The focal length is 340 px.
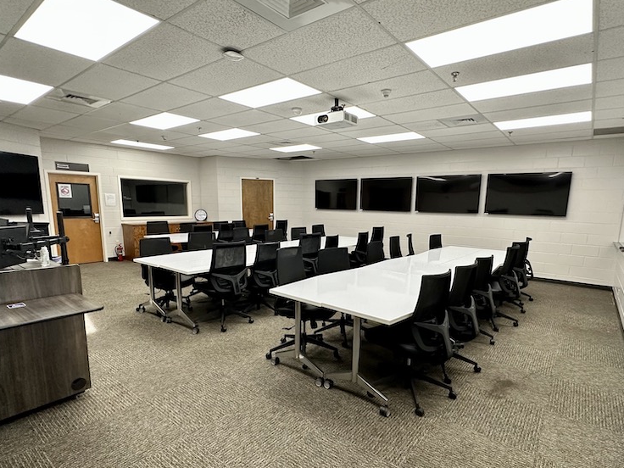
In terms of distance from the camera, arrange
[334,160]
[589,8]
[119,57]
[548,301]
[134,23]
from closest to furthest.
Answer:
[589,8]
[134,23]
[119,57]
[548,301]
[334,160]

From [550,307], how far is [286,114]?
15.4ft

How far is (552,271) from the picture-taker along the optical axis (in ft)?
20.1

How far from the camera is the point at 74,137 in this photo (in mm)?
6885

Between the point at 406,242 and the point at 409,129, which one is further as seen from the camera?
the point at 406,242

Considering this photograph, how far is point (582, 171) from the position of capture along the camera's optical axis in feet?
19.1

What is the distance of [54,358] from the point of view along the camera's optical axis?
240cm

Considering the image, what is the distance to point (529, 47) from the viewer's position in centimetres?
257

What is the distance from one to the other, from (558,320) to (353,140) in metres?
4.43

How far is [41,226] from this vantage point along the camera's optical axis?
5358 mm

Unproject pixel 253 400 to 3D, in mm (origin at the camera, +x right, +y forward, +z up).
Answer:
(-432, 2461, -1263)

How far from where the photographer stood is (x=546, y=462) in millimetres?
1783

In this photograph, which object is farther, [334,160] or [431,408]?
[334,160]

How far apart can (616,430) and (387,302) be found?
1741 millimetres

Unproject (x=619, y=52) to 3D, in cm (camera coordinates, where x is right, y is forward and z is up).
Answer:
(239, 256, 139)

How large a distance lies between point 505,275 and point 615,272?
2.77m

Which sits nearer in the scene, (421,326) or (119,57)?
(421,326)

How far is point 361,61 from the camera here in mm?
2951

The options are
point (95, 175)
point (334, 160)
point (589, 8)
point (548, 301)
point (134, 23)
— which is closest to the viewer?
point (589, 8)

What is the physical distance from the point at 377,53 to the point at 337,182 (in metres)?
6.38

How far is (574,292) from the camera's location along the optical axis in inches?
213

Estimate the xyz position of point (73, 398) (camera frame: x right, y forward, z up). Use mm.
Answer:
(-1760, 2518, -1238)

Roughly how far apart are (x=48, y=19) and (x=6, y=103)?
9.63 feet
